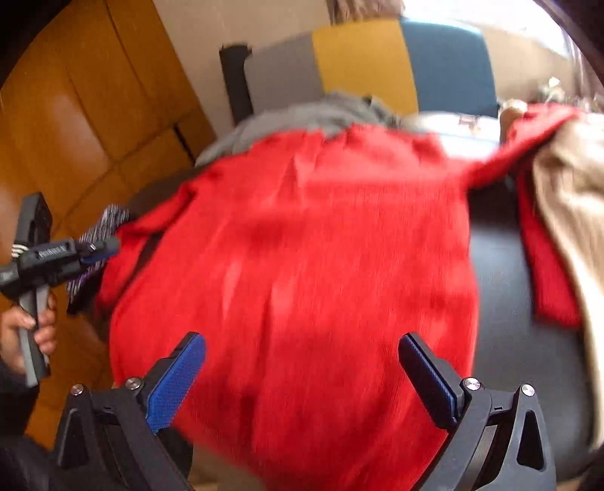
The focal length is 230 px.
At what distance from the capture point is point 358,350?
132 millimetres

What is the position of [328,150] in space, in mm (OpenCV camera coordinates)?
(42, -174, 324)

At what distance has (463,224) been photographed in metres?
0.165

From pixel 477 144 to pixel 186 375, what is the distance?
0.472 metres

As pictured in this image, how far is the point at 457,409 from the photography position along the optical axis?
5.2 centimetres

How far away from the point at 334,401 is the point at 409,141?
1.174ft

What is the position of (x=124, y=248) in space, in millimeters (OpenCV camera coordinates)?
(-370, -32, 377)

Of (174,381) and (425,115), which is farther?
(425,115)

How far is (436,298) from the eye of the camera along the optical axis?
134 mm

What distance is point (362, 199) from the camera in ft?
0.736

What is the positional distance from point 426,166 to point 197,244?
0.978 ft

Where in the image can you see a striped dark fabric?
(96, 267)

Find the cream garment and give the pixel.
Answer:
(574,212)

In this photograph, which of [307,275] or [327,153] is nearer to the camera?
[307,275]

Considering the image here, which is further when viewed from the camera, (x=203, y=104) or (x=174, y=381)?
(x=203, y=104)

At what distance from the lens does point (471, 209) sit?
0.192 m

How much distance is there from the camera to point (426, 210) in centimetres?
18.8

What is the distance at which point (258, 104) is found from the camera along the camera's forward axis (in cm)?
90.2

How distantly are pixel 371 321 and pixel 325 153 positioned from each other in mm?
272
